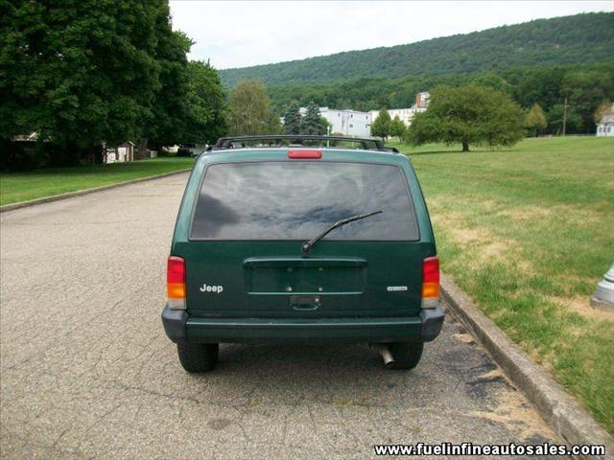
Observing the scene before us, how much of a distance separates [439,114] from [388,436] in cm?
6732

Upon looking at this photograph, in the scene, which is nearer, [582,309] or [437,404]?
[437,404]

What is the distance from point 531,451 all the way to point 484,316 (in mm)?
2192

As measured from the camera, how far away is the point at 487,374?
4215 millimetres

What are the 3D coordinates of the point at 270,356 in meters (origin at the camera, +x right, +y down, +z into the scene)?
(-0.30, 1.03, 4.61)

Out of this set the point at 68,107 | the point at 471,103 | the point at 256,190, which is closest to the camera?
the point at 256,190

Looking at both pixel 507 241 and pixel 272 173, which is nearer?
pixel 272 173

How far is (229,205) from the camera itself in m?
3.65

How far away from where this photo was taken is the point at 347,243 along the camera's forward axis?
3564 millimetres

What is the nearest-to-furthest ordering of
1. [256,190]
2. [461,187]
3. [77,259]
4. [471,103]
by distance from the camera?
[256,190]
[77,259]
[461,187]
[471,103]

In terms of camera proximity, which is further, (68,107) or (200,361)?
(68,107)

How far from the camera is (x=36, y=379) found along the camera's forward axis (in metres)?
4.11

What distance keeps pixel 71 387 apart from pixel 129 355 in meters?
0.66

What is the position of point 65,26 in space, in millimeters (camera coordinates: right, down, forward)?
(-10939, -9243, 25688)

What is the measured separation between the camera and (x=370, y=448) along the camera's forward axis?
10.3ft

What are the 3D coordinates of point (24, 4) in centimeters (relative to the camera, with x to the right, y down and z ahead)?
(-1233, -986, 2473)

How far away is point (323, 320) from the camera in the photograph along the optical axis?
11.9ft

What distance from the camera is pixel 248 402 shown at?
12.3 feet

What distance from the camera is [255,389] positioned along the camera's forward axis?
395 cm

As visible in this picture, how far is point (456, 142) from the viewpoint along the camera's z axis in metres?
68.0

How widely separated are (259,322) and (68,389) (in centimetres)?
149

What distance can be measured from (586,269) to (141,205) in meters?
12.0

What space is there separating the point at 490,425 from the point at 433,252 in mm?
1105
